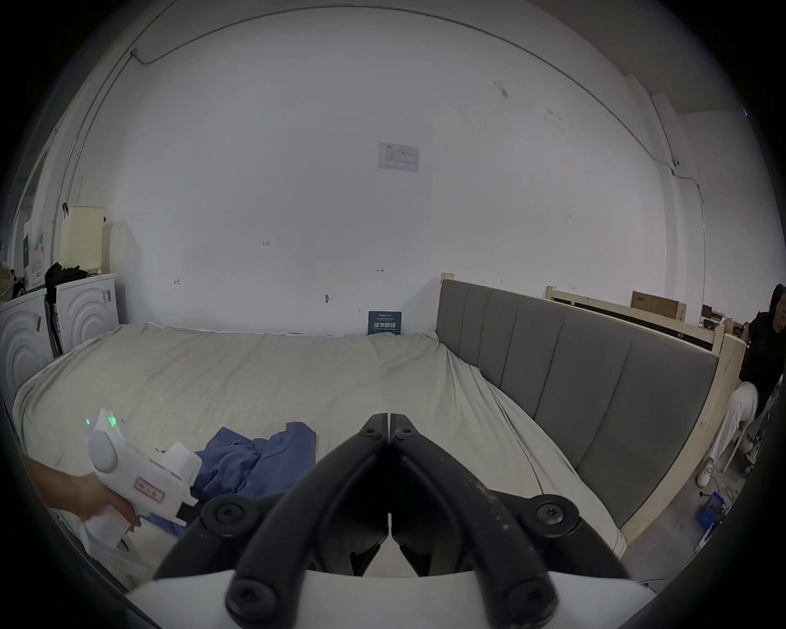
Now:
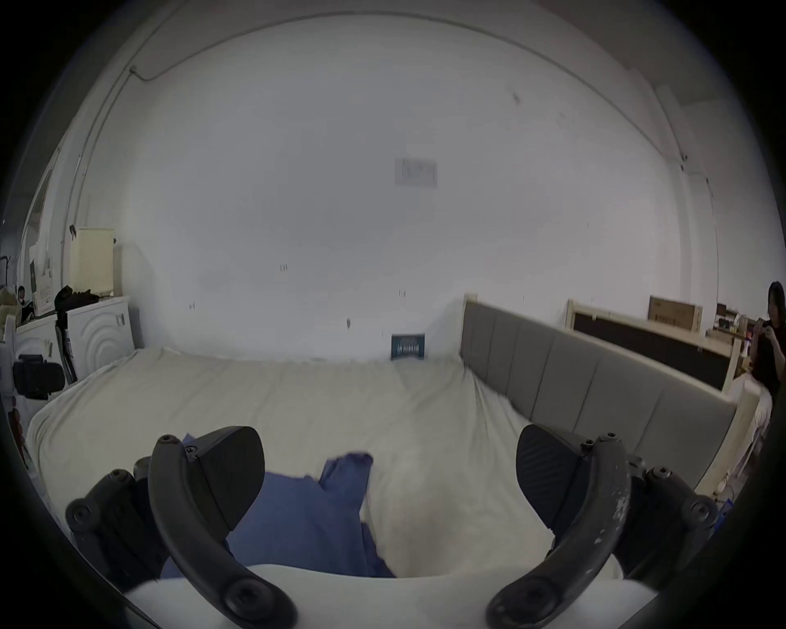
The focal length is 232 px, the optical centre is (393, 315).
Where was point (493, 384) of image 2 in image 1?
[465, 356]
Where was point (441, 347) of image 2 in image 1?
[417, 324]
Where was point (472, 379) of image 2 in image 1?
[445, 352]
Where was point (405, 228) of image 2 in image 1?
[385, 208]
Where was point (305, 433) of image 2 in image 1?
[274, 393]
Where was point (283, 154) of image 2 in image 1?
[272, 136]
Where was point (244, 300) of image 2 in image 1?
[226, 275]
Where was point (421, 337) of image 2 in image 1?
[398, 314]
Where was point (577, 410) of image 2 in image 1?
[544, 373]
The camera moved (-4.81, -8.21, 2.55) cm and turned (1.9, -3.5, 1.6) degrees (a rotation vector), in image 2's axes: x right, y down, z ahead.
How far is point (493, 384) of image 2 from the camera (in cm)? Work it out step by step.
In image 1: (465, 356)
Lens distortion: too large to triangulate
Depth ≈ 77.5 cm
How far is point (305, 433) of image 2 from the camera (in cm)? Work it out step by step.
In image 1: (274, 393)
Lens distortion: too large to triangulate
Depth ≈ 56.0 cm
